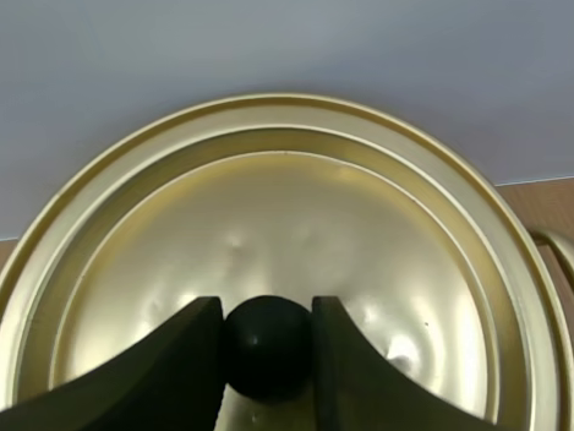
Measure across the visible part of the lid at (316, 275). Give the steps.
Physical size: about 17.8 cm
Endpoints: (19, 245), (547, 299)
Size in pixels = sqrt((547 - 19)^2 + (299 - 245)^2) = 531 px
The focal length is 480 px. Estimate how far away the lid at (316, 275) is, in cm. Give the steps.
Depth = focal length * physical size / size in pixels = 480 * 17.8 / 531 = 16.1 cm
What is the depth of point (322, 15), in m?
0.142
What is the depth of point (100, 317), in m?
0.159
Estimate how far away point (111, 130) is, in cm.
18.0
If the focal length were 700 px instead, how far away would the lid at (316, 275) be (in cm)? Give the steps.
Depth = focal length * physical size / size in pixels = 700 * 17.8 / 531 = 23.5 cm
